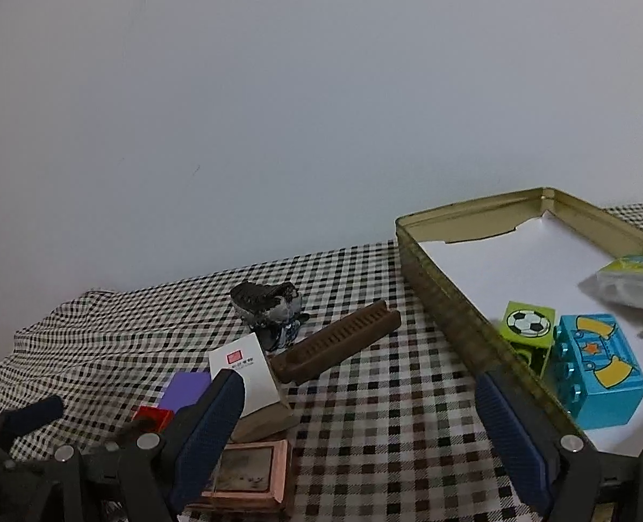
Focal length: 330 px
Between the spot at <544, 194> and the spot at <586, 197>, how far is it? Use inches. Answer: 4.3 inches
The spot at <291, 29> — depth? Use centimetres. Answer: 30.2 centimetres
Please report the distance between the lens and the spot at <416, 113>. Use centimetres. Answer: 32.8 centimetres
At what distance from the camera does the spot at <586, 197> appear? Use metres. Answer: 0.331 metres
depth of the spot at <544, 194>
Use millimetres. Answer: 301 millimetres
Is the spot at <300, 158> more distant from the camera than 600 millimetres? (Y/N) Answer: N
